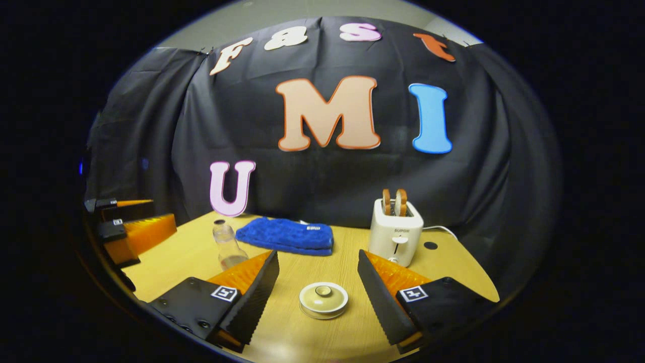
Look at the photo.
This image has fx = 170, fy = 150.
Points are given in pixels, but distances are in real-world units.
spatial distance the spot at pixel (403, 244) to the spot at pixel (413, 223) = 6.1 centimeters.
the spot at pixel (284, 158) camera range = 64.1 centimeters.
depth at the spot at pixel (403, 244) = 32.4 centimeters.
the spot at pixel (358, 223) vs the spot at pixel (346, 261) nearer = The spot at pixel (346, 261).
farther item, the spot at pixel (413, 223) vs the spot at pixel (292, 266) = The spot at pixel (292, 266).
the spot at pixel (420, 175) distance from viewpoint = 52.3 centimeters.
distance the spot at pixel (284, 158) to the spot at pixel (358, 223) = 42.8 centimeters.
